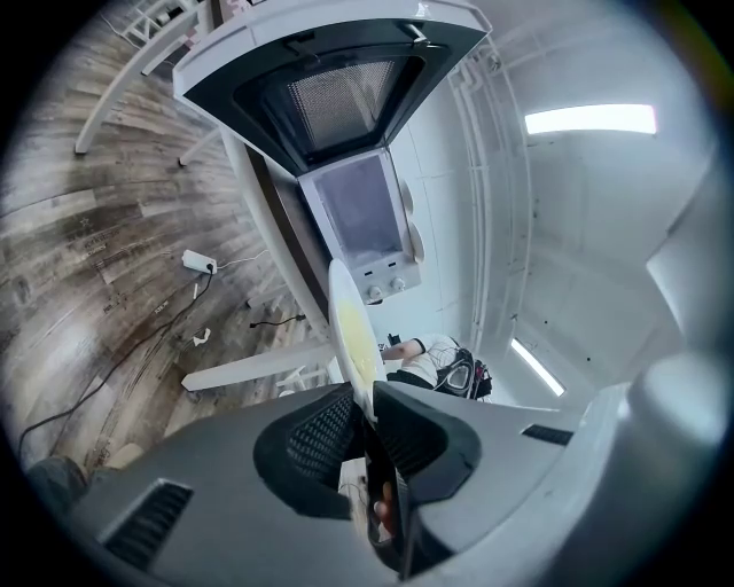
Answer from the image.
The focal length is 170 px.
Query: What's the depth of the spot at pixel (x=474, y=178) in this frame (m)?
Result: 1.87
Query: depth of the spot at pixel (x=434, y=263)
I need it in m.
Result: 2.84
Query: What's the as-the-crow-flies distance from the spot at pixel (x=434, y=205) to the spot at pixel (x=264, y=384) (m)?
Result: 2.88
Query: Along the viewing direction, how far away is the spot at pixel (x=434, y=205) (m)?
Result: 2.35
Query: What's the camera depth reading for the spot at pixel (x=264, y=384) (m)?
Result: 0.93
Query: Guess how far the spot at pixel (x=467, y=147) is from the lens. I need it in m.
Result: 1.68
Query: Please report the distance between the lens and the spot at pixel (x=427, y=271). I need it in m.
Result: 2.89
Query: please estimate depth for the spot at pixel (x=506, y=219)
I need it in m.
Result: 2.20
